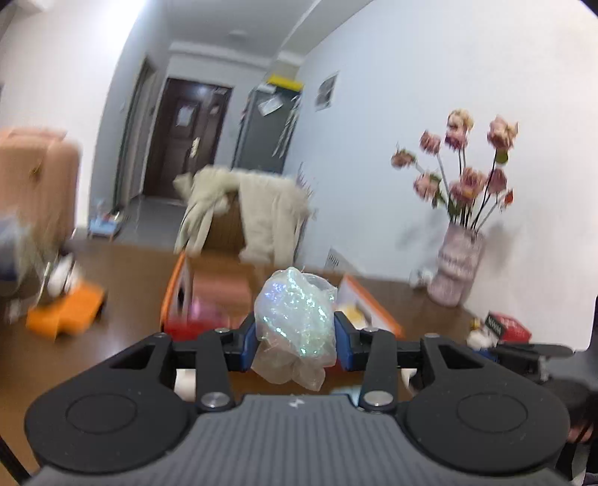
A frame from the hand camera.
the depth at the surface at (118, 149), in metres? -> 2.668
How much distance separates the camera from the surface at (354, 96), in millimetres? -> 1666
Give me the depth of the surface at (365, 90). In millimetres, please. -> 1542
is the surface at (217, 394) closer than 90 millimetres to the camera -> Yes
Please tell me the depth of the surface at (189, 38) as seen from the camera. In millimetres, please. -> 3119
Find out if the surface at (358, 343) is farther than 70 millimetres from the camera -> Yes
